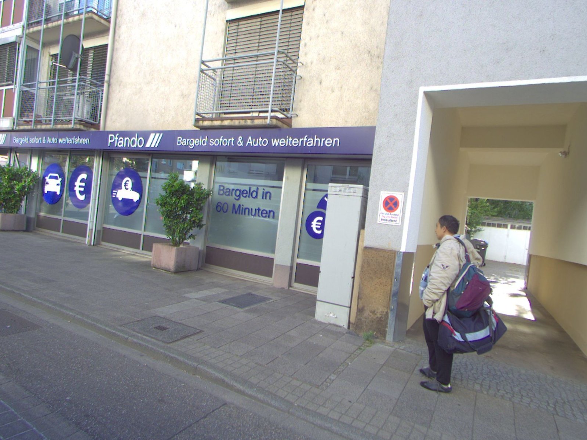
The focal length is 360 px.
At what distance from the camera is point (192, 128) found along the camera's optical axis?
8282 mm

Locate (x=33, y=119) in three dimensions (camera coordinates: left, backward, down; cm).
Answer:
(725, -1023, -269)

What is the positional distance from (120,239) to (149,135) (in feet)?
9.36

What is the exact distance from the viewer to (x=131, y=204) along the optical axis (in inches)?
363

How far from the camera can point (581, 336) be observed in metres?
5.41

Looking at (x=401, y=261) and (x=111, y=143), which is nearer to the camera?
(x=401, y=261)

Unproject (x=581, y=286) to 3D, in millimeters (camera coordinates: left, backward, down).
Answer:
(-4679, -5829, 1038)

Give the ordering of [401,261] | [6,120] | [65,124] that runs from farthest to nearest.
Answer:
[6,120], [65,124], [401,261]

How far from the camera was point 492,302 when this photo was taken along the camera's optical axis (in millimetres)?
3134

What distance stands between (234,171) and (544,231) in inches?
340

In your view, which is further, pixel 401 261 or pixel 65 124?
pixel 65 124

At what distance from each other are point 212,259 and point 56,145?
19.1ft

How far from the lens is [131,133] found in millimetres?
8479

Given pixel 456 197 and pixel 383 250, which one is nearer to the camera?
pixel 383 250

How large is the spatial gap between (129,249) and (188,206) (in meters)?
2.71

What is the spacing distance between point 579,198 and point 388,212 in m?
4.17

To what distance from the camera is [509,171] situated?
1293cm

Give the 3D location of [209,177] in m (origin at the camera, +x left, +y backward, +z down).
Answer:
(1.84, -7.94, -0.88)

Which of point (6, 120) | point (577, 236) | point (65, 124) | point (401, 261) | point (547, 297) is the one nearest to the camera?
point (401, 261)

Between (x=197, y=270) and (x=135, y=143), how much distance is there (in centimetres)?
321

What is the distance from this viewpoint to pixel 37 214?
1123 cm

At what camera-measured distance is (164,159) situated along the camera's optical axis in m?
9.97

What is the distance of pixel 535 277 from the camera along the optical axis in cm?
1112
